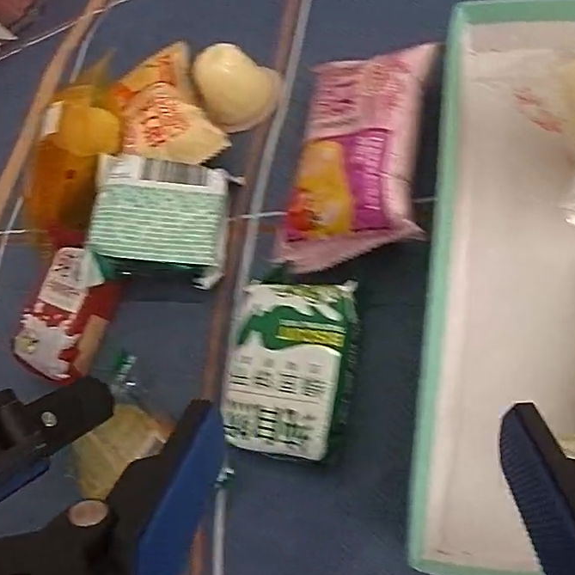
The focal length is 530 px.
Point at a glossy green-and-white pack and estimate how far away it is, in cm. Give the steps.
Pixel: (292, 373)
Opposite edges: (279, 458), (300, 284)
Size in pixels = sqrt((300 - 279)^2 + (458 - 284)^2) = 175 px
Real size ≈ 6.2 cm
Distance = focal length * real size / size in pixels = 530 * 6.2 / 175 = 18.8 cm
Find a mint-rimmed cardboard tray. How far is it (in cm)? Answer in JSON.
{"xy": [442, 266], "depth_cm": 17.6}
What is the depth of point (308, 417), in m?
0.173
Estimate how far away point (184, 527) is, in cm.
8.4
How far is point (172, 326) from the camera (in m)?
0.233
